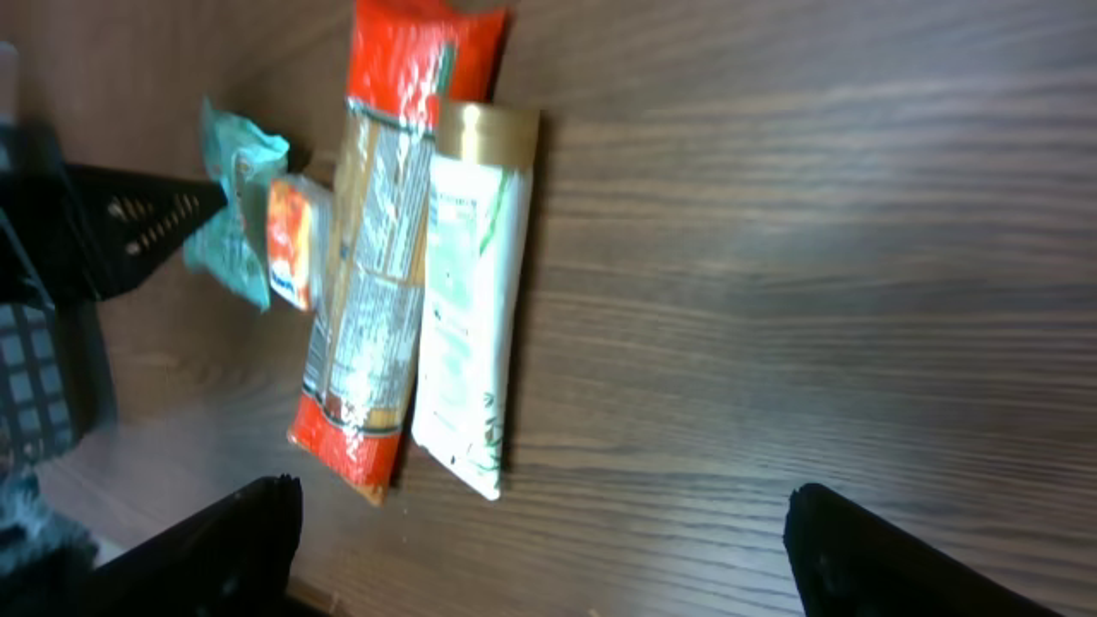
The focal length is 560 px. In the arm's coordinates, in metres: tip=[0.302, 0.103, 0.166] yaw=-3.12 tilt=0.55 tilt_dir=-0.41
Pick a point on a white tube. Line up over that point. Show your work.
White tube: at (482, 165)
Spot straight below the gripper: (741, 314)
Offset right in the picture ≈ -0.110 m
Offset up in the picture ≈ 0.064 m
Picture right, in the arm's axes = (cos(yaw), sin(yaw)) = (cos(-3.12), sin(-3.12)) = (-1.000, -0.022)
Picture up, in the arm's axes = (-sin(yaw), cos(yaw)) = (0.022, -1.000)
Move = offset right × picture right + offset up × picture up = -0.110 × (-1.000, -0.022) + 0.064 × (0.022, -1.000) = (0.111, -0.062) m
Goal = tip + move = (0.302, 0.103) + (0.111, -0.062) = (0.413, 0.041) m
Length of the move = √(0.111² + (-0.062)²) = 0.127 m
Lined up already (within 0.02 m)? 0.127 ≥ 0.02, so no
